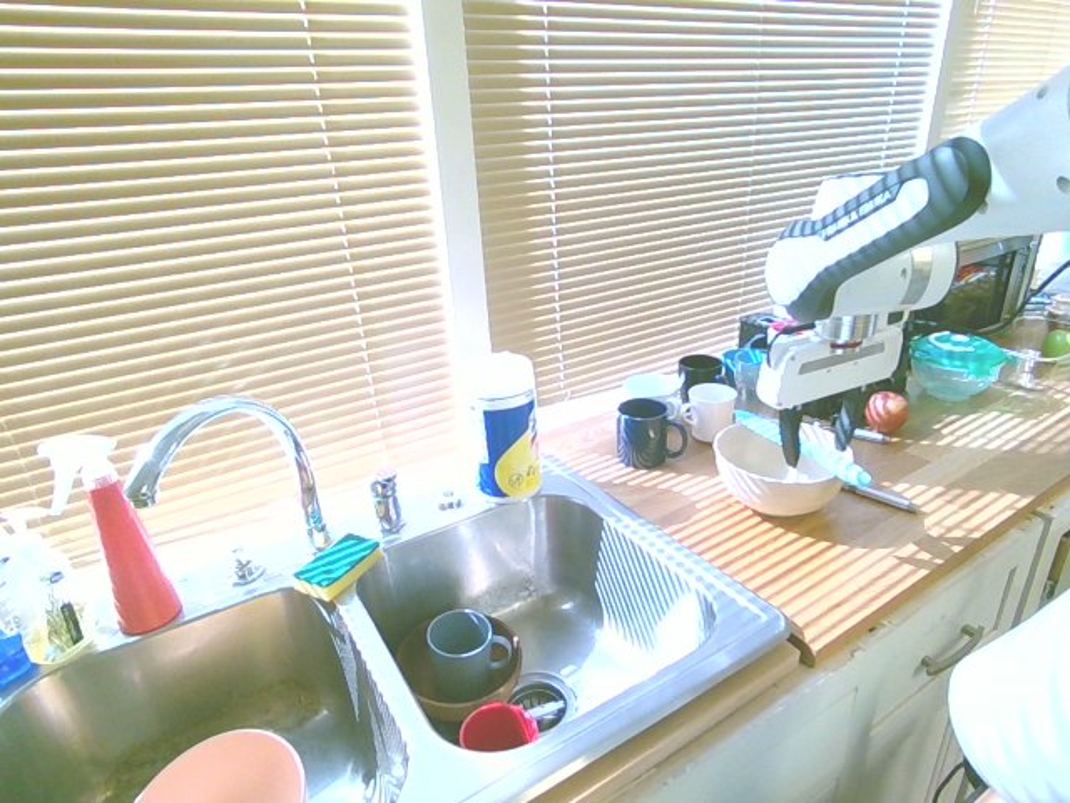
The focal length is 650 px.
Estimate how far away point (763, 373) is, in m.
0.76
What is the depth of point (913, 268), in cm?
60.8
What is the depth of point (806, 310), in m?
0.62
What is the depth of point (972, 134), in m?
0.45
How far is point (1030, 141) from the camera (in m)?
0.42
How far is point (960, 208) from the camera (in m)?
0.46
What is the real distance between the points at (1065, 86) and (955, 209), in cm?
8.8
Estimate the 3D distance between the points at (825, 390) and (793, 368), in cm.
6.7
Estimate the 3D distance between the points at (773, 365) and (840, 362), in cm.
9.6
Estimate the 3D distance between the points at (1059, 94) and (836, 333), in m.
0.35
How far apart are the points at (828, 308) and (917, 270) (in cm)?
8.6
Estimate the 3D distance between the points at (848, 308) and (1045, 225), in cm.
18.8
